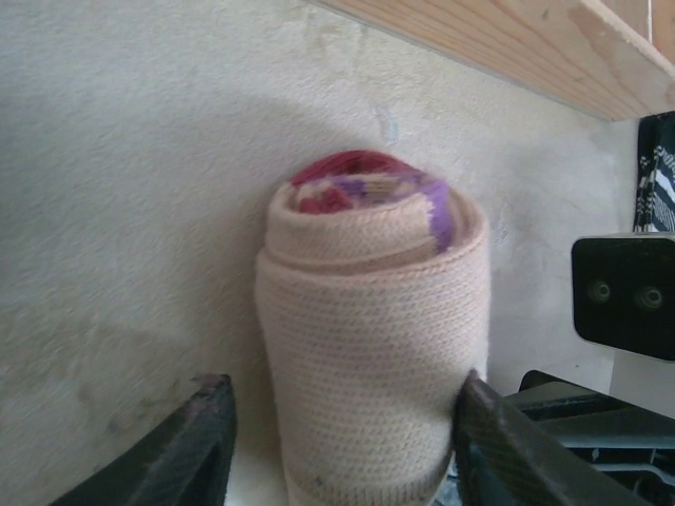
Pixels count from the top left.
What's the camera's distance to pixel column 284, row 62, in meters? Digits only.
0.12

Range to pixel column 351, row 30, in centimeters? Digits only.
13

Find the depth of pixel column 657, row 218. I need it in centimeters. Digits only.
32

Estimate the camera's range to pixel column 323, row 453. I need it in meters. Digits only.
0.09

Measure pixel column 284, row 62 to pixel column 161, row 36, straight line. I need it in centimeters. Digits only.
3

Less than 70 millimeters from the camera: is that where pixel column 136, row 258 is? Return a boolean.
False

